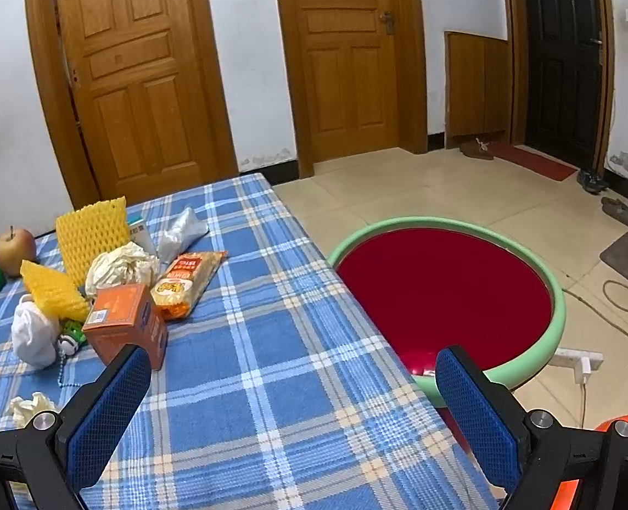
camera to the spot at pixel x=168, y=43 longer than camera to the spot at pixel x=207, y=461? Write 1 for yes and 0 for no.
1

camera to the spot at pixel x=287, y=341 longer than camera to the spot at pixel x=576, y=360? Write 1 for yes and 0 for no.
0

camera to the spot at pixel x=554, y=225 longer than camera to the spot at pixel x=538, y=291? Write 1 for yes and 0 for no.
1

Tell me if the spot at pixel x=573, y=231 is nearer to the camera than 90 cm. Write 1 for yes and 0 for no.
0

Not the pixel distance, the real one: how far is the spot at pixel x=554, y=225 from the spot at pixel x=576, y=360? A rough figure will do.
88 cm

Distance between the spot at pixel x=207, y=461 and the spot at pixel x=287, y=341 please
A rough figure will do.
10 cm

